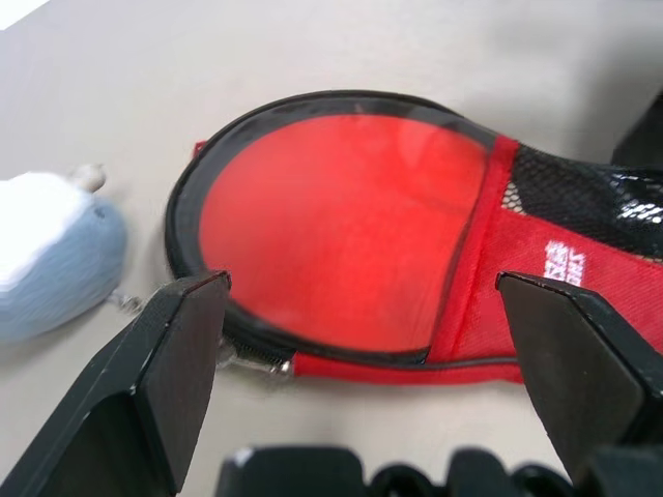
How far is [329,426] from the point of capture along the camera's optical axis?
160 mm

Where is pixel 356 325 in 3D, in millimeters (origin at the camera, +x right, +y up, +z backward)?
(10, -31, -168)

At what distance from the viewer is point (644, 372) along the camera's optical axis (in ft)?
0.198

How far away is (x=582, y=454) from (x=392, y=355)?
92 mm

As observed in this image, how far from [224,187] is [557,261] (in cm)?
16.0

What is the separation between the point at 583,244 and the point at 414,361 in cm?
8.9

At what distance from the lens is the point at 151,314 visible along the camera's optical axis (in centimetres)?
7.2

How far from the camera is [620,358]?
63mm

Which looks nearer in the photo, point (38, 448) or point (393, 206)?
point (38, 448)

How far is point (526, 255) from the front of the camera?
0.174 meters

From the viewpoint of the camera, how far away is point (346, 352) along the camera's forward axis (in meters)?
0.161

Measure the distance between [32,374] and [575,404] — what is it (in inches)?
7.86

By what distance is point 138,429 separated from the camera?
6.0 cm

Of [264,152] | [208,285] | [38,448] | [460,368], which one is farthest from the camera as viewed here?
[264,152]

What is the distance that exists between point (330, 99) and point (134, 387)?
21.3 cm

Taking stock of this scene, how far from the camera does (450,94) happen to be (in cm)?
27.4

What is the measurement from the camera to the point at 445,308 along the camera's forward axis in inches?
6.63

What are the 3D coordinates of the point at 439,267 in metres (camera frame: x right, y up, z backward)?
(0.048, -0.008, -0.181)

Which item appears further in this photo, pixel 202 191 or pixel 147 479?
pixel 202 191

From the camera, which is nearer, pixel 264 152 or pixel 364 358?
pixel 364 358

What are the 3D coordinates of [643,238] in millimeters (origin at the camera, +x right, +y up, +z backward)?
(132, 5, -170)

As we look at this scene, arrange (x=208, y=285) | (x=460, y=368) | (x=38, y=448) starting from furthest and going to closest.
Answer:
(x=460, y=368)
(x=208, y=285)
(x=38, y=448)

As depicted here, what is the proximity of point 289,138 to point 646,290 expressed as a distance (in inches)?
7.15
